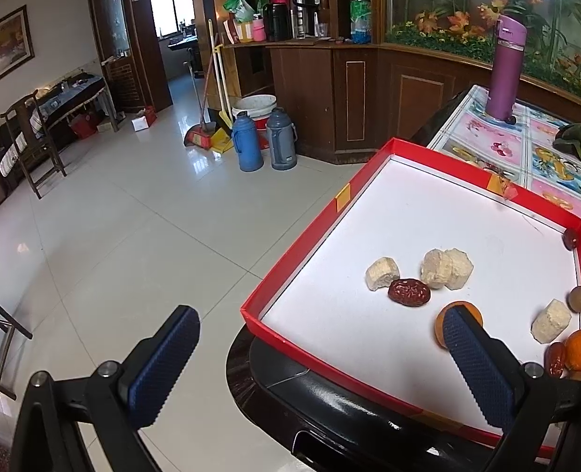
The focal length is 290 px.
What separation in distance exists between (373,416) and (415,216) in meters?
0.18

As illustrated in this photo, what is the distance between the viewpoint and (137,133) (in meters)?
2.57

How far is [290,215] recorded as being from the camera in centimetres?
142.9

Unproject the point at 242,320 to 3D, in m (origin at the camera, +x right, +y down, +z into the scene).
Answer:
(-0.185, 0.317, 1.051)

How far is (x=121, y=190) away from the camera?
182.2cm

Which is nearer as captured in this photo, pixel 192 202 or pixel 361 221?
pixel 361 221

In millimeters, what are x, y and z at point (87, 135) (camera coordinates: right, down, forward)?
(-2655, -1243, 2878)

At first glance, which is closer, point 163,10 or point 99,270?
point 99,270

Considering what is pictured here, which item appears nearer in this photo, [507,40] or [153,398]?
[153,398]

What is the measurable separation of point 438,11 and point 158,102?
3070 millimetres

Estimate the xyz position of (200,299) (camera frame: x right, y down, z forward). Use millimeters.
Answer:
(-371, 259, 1135)

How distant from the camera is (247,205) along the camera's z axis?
1517 millimetres

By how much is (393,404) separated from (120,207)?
6.404 feet

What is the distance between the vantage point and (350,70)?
1.29 metres

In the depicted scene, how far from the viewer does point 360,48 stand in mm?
1195

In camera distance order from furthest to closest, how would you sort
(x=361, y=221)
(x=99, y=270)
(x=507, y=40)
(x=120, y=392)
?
(x=99, y=270) > (x=507, y=40) > (x=361, y=221) > (x=120, y=392)

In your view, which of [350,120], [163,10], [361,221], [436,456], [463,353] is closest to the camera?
[463,353]

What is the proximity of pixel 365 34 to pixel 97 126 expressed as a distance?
338.0 cm

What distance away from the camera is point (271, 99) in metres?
1.71

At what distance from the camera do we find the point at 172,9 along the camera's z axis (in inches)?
132.92

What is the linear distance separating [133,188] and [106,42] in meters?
3.15

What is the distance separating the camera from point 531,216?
0.24 m

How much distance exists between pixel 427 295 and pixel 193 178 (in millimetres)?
1799
